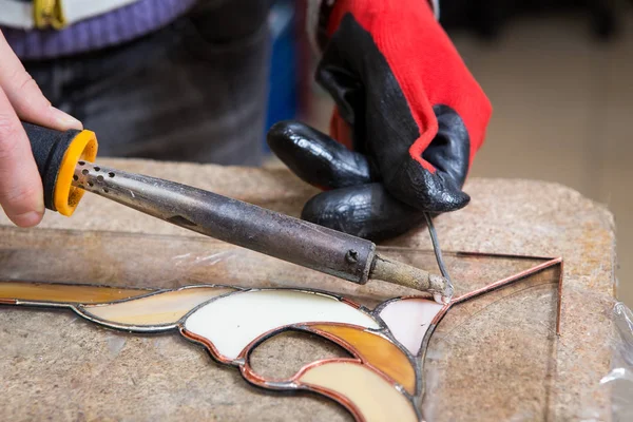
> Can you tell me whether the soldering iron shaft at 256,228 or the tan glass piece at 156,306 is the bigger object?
the soldering iron shaft
